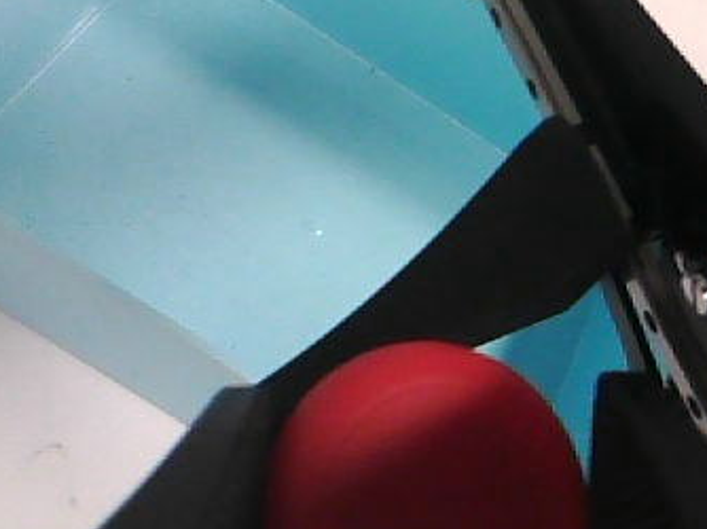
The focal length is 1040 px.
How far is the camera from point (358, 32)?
54.9 centimetres

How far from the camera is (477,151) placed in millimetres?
559

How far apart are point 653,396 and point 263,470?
40 millimetres

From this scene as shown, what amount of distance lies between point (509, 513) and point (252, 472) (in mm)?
25

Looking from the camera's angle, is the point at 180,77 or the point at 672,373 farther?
the point at 180,77

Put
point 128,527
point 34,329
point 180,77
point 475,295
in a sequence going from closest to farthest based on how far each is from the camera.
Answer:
point 128,527 → point 475,295 → point 34,329 → point 180,77

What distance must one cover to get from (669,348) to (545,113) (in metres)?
0.048

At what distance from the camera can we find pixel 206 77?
523mm

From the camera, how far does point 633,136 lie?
0.159 metres

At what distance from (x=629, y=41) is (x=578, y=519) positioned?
0.087m

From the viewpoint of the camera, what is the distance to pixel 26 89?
0.490 metres

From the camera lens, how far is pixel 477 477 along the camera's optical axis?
103mm

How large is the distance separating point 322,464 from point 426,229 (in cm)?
43.0

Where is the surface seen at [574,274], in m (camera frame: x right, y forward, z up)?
(0.032, 0.151, -0.002)

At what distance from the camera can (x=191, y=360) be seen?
387 mm

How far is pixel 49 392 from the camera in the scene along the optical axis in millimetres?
447

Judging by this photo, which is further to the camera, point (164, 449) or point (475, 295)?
point (164, 449)

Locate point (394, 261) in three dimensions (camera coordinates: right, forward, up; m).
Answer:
(0.020, 0.517, 0.002)

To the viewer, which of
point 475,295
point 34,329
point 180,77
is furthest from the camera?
point 180,77

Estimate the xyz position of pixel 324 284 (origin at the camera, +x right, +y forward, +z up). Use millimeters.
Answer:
(-13, 500, -9)

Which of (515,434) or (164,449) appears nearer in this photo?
(515,434)

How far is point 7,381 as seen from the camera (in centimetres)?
44.3

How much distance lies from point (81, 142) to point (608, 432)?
0.415 metres
